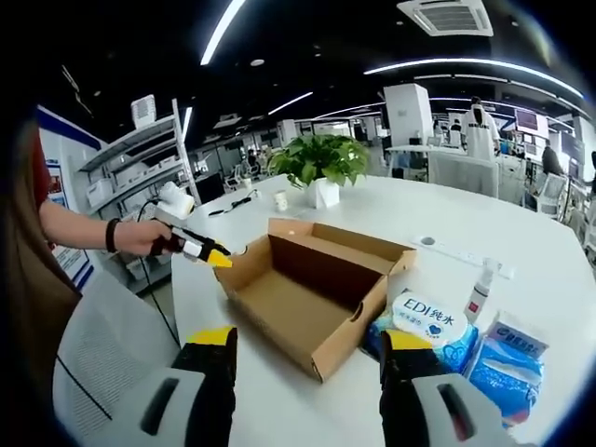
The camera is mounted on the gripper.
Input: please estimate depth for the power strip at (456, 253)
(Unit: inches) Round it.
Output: Approx. 15 inches.
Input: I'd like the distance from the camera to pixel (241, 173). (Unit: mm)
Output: Approx. 5135 millimeters.
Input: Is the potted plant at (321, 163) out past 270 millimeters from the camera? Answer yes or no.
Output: Yes.
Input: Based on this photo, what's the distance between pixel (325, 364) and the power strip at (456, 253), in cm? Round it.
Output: Approx. 40 centimeters.
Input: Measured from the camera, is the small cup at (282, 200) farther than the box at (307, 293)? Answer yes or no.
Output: Yes.
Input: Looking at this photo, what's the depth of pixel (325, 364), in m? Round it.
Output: Approx. 0.19 meters.
